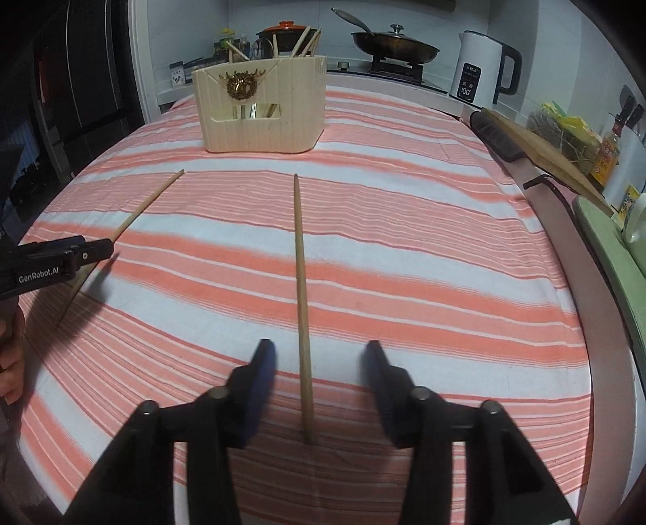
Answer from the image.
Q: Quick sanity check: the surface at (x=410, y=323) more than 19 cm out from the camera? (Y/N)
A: N
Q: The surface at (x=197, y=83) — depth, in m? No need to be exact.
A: 0.20 m
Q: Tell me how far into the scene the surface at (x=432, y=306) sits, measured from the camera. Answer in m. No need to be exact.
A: 0.15 m
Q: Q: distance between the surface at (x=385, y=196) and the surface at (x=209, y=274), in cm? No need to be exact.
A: 17 cm
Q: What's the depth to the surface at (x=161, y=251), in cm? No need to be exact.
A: 17 cm
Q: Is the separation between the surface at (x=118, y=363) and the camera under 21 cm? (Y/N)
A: Y
